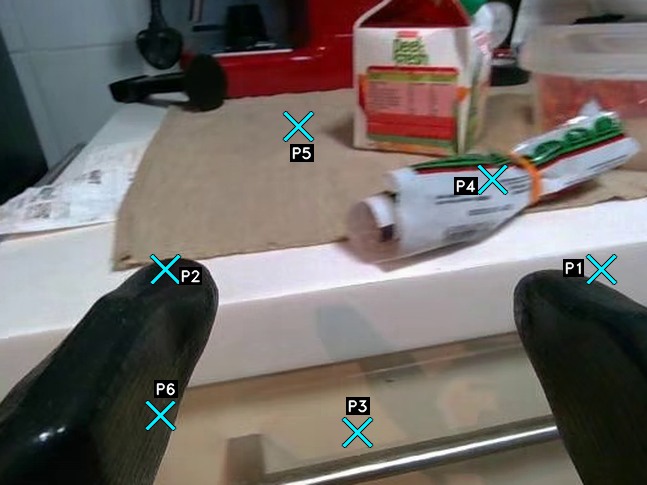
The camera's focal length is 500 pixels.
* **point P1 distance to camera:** 8.1 in.
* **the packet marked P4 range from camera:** 7.7 in.
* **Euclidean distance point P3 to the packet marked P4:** 5.1 in.
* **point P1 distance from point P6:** 7.6 in.
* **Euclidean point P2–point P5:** 12.0 in.
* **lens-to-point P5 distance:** 15.0 in.
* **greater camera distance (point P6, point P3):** Point P3.
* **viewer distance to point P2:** 3.6 in.
